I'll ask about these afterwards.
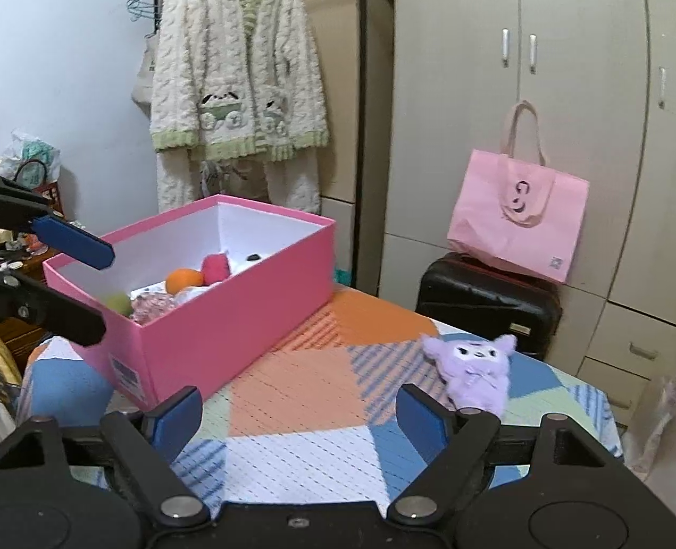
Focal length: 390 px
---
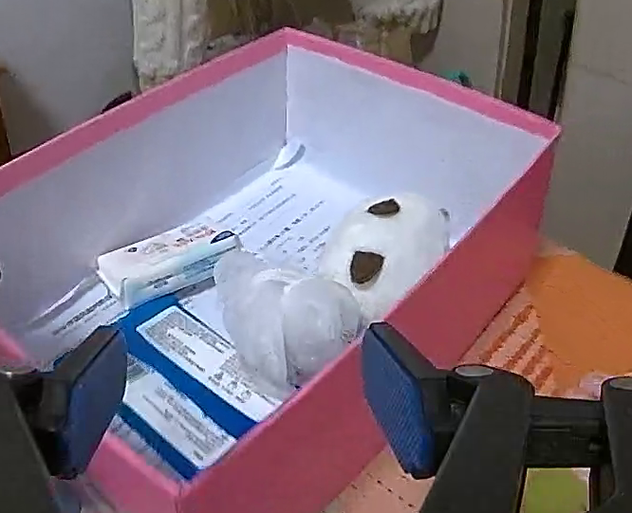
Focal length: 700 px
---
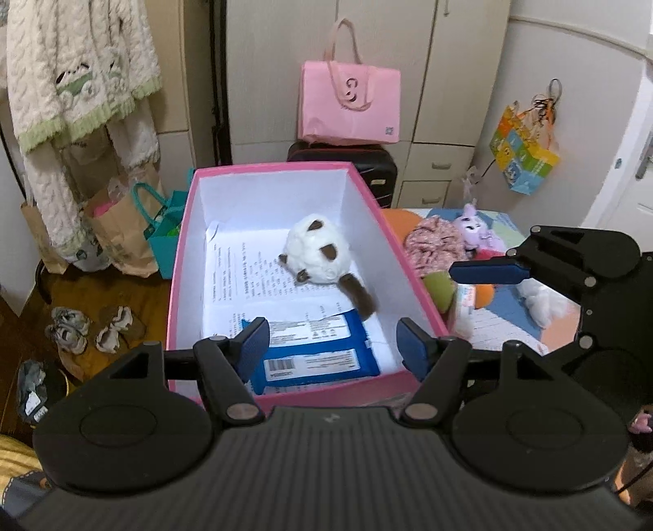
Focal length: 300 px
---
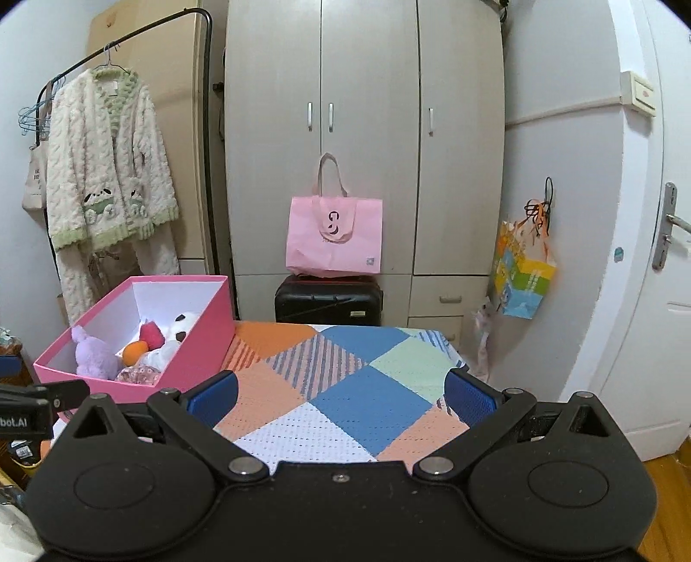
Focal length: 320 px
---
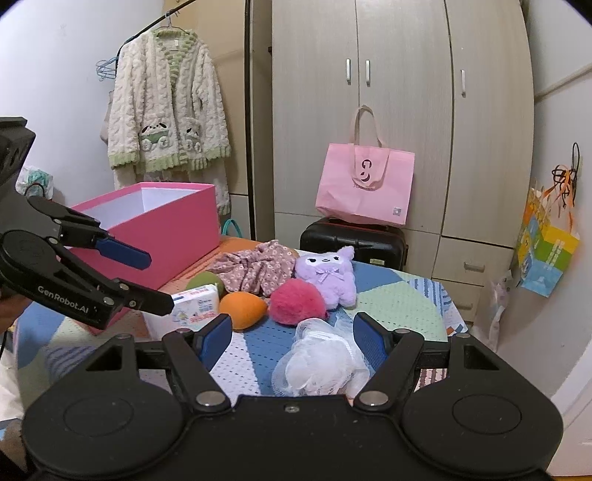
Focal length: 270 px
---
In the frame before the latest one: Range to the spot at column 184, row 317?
Somewhere near 457 mm.

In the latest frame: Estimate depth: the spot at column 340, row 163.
It's 924 mm away.

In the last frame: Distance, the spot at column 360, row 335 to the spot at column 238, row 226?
They're about 1373 mm apart.

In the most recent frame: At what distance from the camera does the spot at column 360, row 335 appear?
I'd say 125 mm.

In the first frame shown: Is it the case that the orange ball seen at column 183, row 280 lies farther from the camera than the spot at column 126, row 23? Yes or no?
no

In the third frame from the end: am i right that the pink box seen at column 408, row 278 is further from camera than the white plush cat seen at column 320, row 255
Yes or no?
no

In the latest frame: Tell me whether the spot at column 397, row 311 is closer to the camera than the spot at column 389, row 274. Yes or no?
yes

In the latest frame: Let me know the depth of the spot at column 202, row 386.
The depth is 60 mm.

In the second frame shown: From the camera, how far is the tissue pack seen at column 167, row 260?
The depth is 407 mm.

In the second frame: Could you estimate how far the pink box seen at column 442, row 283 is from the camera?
The depth is 305 mm.

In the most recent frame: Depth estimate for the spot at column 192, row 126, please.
That's 1057 mm.

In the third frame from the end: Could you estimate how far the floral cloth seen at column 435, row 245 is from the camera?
Looks like 404 mm.

